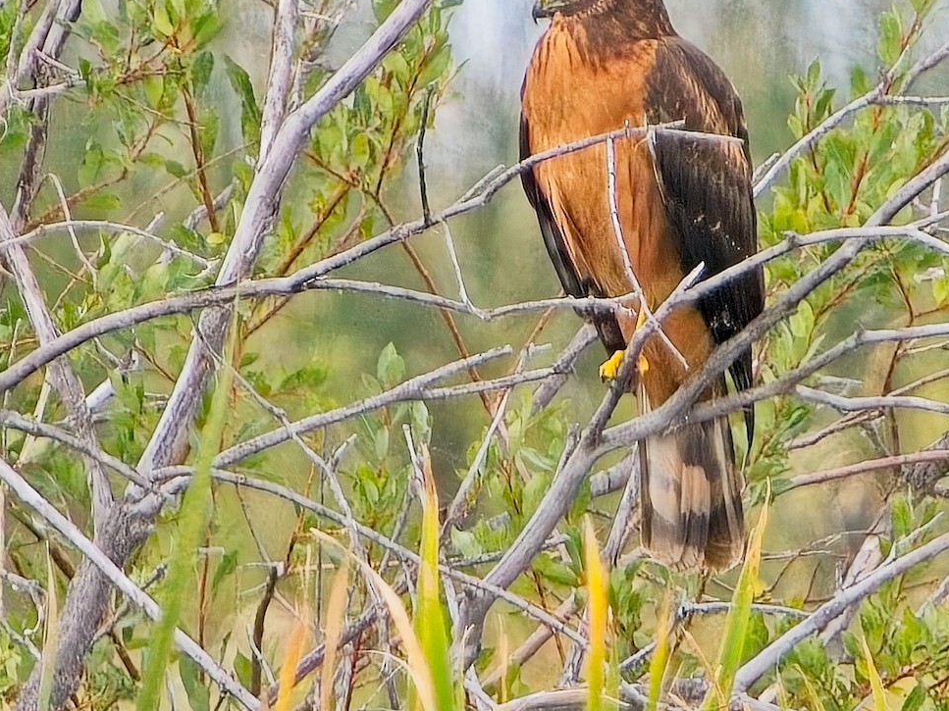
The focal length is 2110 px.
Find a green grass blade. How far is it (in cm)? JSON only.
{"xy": [738, 619], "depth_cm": 116.4}
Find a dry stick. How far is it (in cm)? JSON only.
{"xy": [730, 351], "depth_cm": 146.7}
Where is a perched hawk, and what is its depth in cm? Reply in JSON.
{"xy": [653, 221], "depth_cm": 164.0}
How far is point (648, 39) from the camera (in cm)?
166.2
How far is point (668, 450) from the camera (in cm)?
165.9
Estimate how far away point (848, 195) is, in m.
1.552
